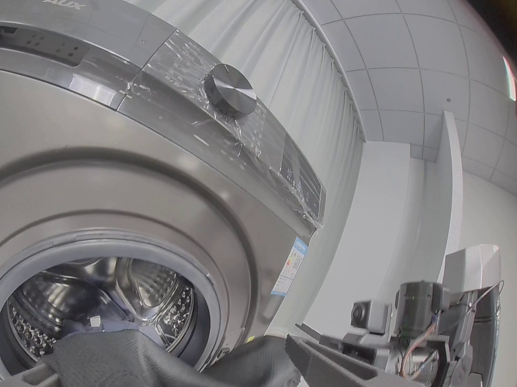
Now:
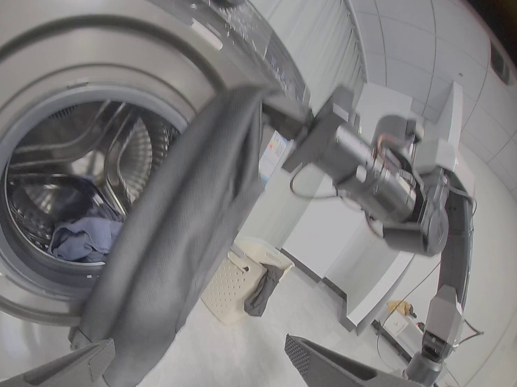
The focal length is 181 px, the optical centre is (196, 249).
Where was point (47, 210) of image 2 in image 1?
[57, 304]
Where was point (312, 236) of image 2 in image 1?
[333, 307]
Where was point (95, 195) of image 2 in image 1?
[104, 295]
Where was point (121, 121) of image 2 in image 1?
hidden
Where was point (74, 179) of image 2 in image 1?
[84, 282]
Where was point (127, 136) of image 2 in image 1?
hidden
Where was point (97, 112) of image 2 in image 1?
hidden
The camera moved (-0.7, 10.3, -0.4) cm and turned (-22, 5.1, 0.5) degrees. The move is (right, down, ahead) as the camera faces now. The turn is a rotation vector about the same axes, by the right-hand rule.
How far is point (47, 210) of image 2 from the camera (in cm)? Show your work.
In image 1: (57, 304)
Lens distortion: too large to triangulate
Depth ≈ 41.4 cm
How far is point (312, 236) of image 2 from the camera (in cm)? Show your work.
In image 1: (333, 307)
Lens distortion: too large to triangulate
Depth ≈ 205.3 cm
